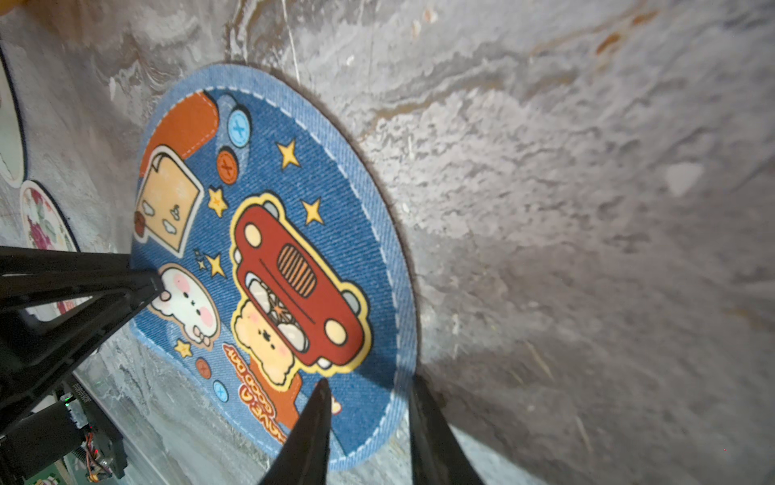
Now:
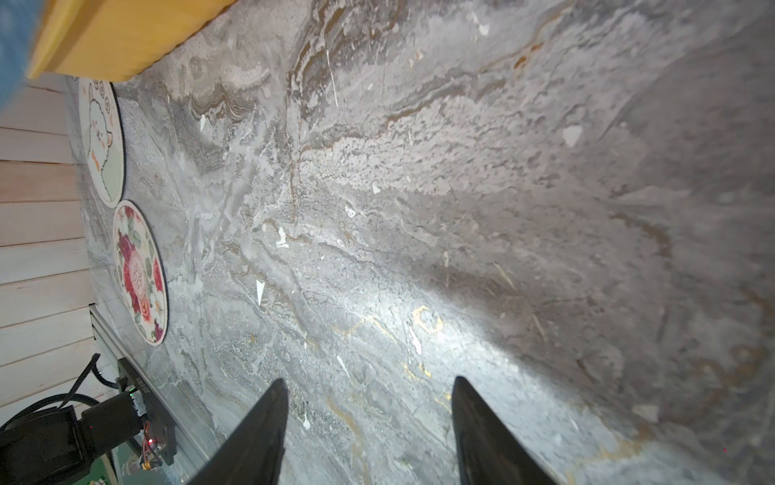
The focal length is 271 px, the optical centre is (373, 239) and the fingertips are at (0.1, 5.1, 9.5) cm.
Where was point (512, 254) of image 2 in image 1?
[555, 335]
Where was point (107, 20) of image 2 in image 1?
out of view
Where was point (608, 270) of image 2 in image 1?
[705, 383]
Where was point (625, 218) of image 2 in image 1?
[750, 316]
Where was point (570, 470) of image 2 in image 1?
out of view
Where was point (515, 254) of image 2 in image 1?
[560, 336]
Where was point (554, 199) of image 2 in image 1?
[633, 270]
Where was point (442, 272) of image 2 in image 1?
[448, 340]
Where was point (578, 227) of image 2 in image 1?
[667, 316]
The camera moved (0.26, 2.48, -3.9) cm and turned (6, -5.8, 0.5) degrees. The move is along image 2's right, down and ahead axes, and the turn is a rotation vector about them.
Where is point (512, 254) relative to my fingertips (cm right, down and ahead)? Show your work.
Same point in image 1: (555, 335)
Lens distortion: small
Corrected for the turn = (555, 335) rotated by (-6, 5.8, -0.5) degrees = (609, 376)
Disparity in y = 376 - 254 = 122 px
Pixels from centre = 376 - 239 = 137 px
Depth = (focal length * move down - pixels from centre * move ahead) / disparity = (271 * 2.48 - 137 * (-3.9)) / 122 = (672.08 - (-534.3)) / 122 = 1206.38 / 122 = 9.9 cm
Right of the camera = (x - centre x) * depth / focal length = (512 - 373) * 9.9 / 271 = 5.1 cm
Down from the camera = (y - centre y) * depth / focal length = (254 - 239) * 9.9 / 271 = 0.5 cm
From the fingertips = (right, down, depth) - fingertips = (5.1, 0.5, 9.9) - (0.1, 5.1, 9.5) = (5.0, -4.6, 0.4) cm
Between the fingers? no
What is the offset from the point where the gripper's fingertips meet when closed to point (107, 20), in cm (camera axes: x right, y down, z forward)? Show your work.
Same point in image 1: out of view, so can't triangulate
Depth by eye ≈ 16.2 cm
Right of the camera ≈ -16.0 cm
Down from the camera ≈ -12.3 cm
From the fingertips = (right, down, depth) - fingertips = (-16.0, -12.3, 16.2) - (0.1, 5.1, 9.5) = (-16.1, -17.4, 6.7) cm
Between the fingers? no
